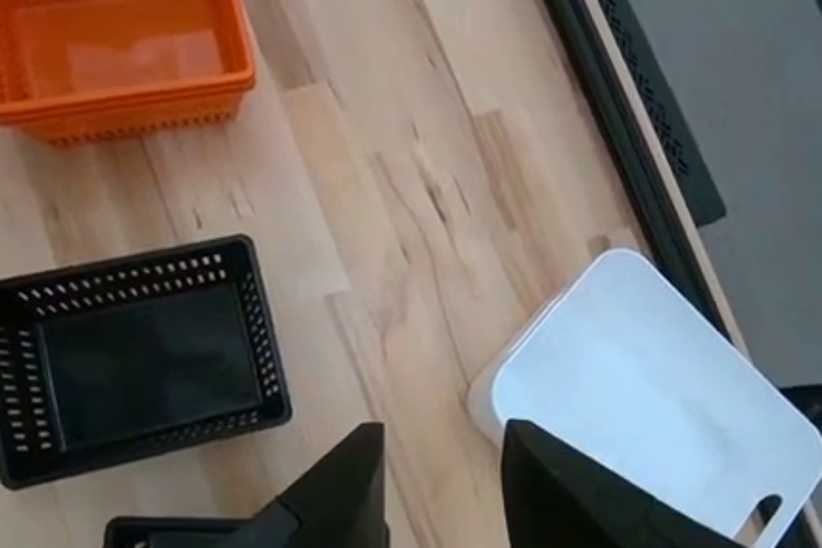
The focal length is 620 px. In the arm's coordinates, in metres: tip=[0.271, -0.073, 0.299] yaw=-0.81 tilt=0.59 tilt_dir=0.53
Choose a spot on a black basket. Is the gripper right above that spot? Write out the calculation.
Black basket: at (131, 359)
Going straight down, the gripper lands at: (330, 468)
Offset right in the picture ≈ -0.126 m
Offset up in the picture ≈ 0.066 m
Picture right, in the arm's axes = (cos(yaw), sin(yaw)) = (cos(-0.81), sin(-0.81)) = (0.689, -0.724)
Picture up, in the arm's axes = (-sin(yaw), cos(yaw)) = (0.724, 0.689)
Move = offset right × picture right + offset up × picture up = -0.126 × (0.689, -0.724) + 0.066 × (0.724, 0.689) = (-0.039, 0.137) m
Target = tip + move = (0.271, -0.073) + (-0.039, 0.137) = (0.232, 0.064) m
Length of the move = √((-0.039)² + 0.137²) = 0.142 m
Lined up (within 0.02 m)? 0.142 ≥ 0.02, so no
